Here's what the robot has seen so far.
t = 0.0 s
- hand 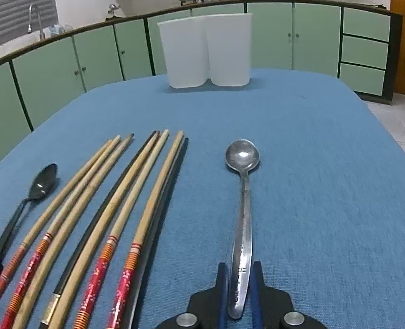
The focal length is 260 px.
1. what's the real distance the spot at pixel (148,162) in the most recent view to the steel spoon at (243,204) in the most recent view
Approximately 102 millimetres.
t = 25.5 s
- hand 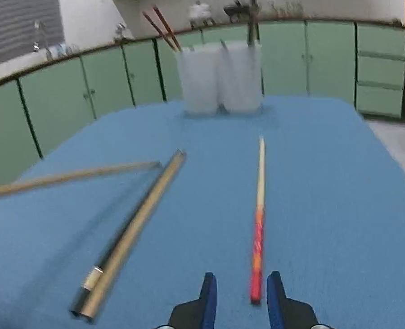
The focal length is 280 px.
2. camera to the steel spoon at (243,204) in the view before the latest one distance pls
164 millimetres, roughly.
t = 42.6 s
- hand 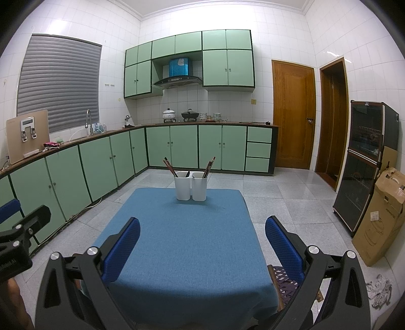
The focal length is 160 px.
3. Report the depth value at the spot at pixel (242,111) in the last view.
About 2571 millimetres.
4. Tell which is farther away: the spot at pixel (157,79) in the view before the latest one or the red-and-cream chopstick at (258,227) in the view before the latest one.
The spot at pixel (157,79) in the view before the latest one is more distant.
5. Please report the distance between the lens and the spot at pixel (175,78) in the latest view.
The camera is 2159 millimetres from the spot at pixel (175,78) in the latest view.
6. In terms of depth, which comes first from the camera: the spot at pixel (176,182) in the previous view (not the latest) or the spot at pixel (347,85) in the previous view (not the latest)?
The spot at pixel (176,182) in the previous view (not the latest) is closest.
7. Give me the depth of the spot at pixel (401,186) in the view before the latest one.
It's 218 millimetres away.
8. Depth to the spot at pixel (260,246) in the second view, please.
Maybe 180 millimetres.
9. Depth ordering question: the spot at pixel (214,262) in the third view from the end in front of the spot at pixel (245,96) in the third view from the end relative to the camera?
Yes.
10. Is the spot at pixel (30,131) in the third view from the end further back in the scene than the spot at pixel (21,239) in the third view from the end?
Yes.
